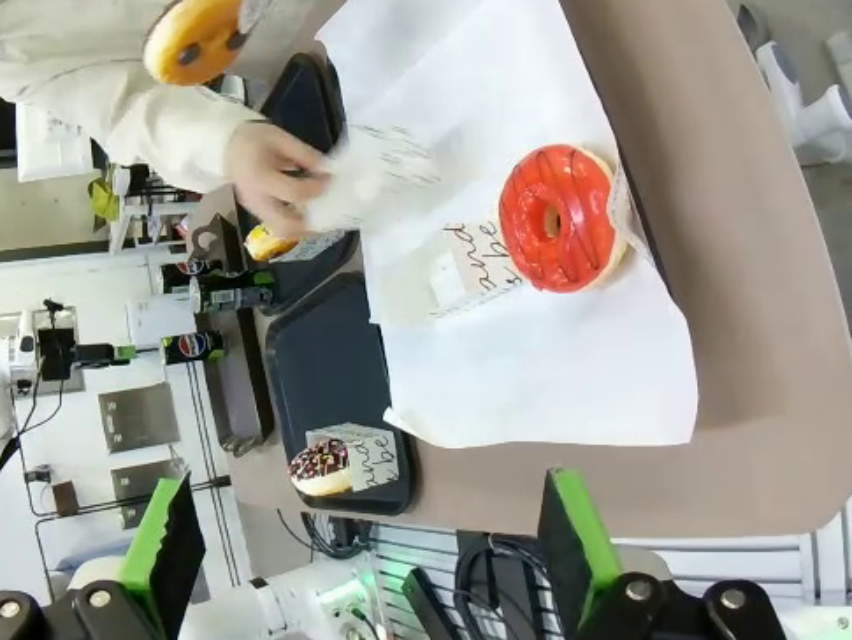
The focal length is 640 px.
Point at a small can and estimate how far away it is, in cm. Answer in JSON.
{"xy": [199, 345], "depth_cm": 112.3}
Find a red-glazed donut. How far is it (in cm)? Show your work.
Location: (566, 245)
Edges: (546, 146), (573, 290)
Size in the image = √((573 − 546)² + (290 − 146)²) = 147 px
Real size ≈ 9.0 cm
Distance from the camera = focal length × real size / size in the image = 640 × 9.0 / 147 = 39.2 cm
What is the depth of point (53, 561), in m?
3.866
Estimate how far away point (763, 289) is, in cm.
29.2
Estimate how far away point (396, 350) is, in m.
0.557
